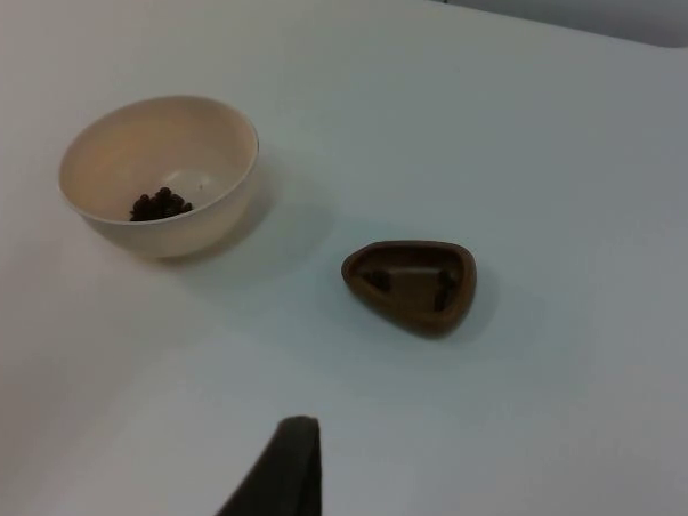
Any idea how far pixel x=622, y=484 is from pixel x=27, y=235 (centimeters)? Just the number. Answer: 47.4
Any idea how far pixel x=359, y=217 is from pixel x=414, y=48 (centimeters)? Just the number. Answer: 24.7
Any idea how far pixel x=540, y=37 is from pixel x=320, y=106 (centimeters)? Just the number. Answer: 24.1
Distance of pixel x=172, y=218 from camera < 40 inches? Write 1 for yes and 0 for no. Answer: 1
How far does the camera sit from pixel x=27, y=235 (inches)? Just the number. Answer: 22.5
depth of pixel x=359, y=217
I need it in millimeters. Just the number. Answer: 558
